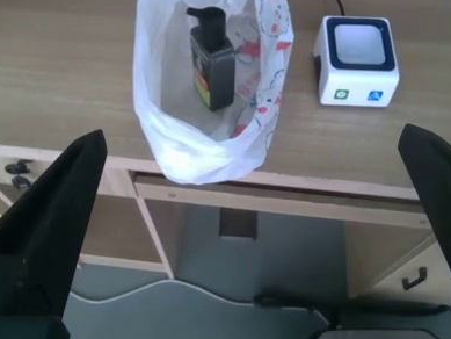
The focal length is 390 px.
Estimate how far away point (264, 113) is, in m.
0.42
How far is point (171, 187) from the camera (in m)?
0.58
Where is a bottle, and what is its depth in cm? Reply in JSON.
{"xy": [213, 57], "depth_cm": 45.0}
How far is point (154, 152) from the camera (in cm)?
43.9
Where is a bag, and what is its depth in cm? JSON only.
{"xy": [209, 144], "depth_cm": 40.0}
